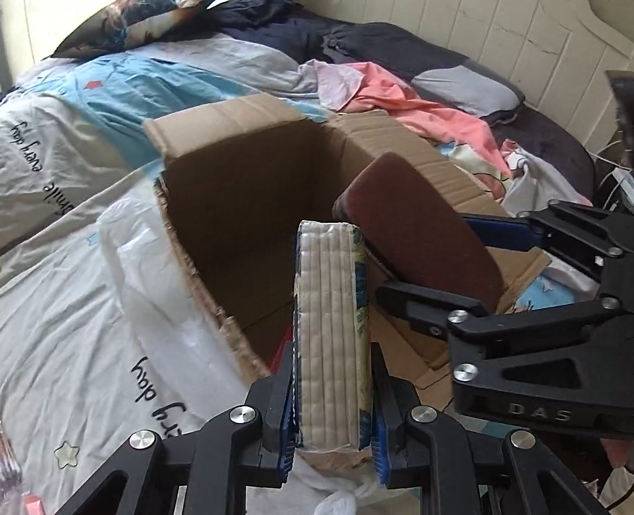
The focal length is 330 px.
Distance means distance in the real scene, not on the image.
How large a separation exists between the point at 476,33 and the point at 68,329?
52.28 inches

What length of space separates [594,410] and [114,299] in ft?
1.340

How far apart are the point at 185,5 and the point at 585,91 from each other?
3.742 ft

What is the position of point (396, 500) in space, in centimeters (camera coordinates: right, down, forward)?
(6.9, 21.7, 23.1)

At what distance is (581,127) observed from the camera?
775 millimetres

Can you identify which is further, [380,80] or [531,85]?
[531,85]

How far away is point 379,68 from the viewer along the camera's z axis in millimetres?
714

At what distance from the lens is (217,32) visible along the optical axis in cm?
61.5

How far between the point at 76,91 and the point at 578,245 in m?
0.678

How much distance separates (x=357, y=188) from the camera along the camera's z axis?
147 mm

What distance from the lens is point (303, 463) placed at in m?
0.246

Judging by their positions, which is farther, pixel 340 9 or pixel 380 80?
pixel 340 9

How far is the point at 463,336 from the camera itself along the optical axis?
10.7cm

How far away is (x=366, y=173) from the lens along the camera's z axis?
15.2 cm

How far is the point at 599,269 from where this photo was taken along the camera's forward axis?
0.376ft

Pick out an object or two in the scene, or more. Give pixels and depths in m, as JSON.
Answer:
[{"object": "bedsheet", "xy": [74, 309], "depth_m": 0.309}, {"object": "open cardboard box", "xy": [257, 202], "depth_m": 0.326}]

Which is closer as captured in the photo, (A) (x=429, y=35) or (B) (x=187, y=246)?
(B) (x=187, y=246)

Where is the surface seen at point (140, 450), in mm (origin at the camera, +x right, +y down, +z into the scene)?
(-43, 45, 61)
